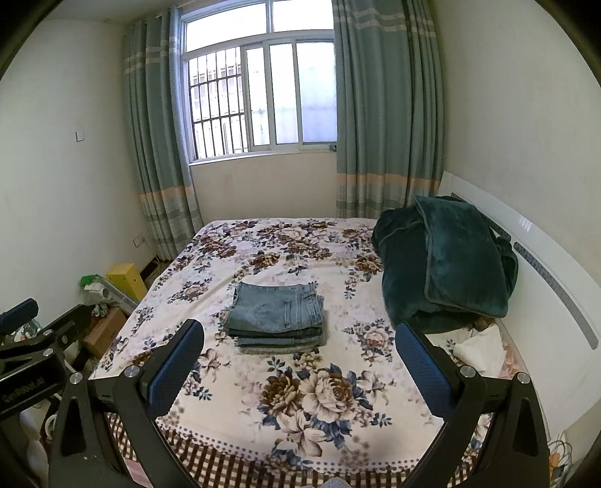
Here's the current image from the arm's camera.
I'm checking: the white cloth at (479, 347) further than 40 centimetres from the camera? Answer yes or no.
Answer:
yes
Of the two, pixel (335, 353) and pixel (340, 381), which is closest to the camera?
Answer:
pixel (340, 381)
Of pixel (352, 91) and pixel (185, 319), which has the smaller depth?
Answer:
pixel (185, 319)
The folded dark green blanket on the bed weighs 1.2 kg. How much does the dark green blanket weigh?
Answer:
1.2 kg
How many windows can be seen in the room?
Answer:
There is one window.
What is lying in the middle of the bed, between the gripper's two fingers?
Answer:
It is a neatly folded stack of blue-grey denim clothing.
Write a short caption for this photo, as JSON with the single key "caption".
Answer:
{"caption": "A bedroom seen past a robot gripper, with folded clothes and a dark green blanket on a floral bed"}
